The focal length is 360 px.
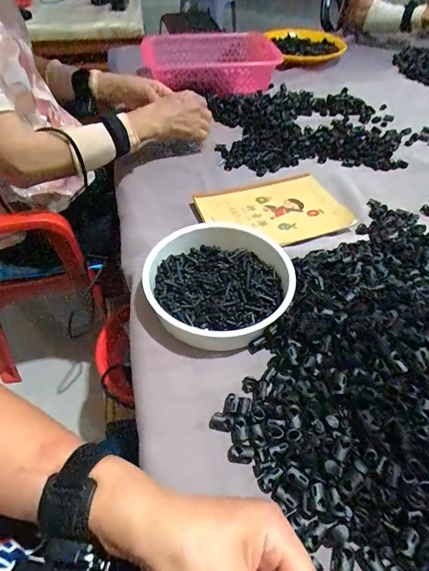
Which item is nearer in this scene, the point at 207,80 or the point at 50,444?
the point at 50,444

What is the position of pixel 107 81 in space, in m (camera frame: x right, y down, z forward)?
(-0.199, -0.379, 0.676)

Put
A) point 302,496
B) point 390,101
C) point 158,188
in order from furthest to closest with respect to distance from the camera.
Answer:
point 390,101
point 158,188
point 302,496

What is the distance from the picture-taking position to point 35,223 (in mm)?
576

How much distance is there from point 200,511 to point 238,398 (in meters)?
0.12

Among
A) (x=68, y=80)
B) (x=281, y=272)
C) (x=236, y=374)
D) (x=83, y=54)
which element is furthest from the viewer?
(x=83, y=54)

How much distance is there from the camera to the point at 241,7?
2.12 meters

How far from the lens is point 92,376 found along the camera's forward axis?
94.0cm

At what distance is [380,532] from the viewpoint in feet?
0.89

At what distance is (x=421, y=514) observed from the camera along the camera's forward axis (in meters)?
0.27

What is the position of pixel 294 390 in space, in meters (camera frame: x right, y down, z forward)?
(0.074, 0.098, 0.339)

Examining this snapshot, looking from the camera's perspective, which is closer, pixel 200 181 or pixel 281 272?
pixel 281 272

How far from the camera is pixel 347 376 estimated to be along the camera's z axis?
0.33m

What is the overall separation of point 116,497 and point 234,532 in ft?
0.25

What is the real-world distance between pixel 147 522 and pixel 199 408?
12.5cm

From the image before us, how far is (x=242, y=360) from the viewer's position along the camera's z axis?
0.38m

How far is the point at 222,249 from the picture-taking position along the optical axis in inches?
17.80

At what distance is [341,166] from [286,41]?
1.863ft

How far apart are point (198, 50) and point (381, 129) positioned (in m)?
0.48

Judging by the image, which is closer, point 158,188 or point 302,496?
point 302,496

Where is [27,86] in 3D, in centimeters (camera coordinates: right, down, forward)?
(-29.5, -31.4, 57.6)

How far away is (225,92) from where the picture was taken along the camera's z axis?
78.2 centimetres

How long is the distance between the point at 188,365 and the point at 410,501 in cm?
21.4
